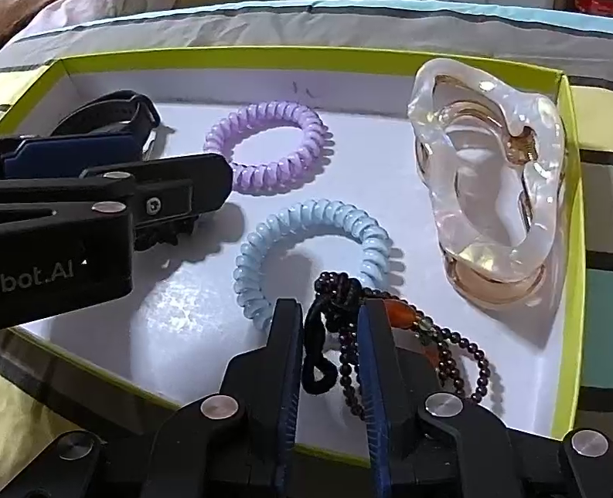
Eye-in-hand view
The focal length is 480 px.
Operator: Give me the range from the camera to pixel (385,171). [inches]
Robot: 7.4 in
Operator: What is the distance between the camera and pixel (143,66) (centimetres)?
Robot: 23.2 cm
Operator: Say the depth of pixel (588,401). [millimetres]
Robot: 123 mm
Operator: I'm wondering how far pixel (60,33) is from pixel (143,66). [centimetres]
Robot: 20.1 cm
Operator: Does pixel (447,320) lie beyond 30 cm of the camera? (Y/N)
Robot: N
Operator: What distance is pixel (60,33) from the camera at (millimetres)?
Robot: 353 mm
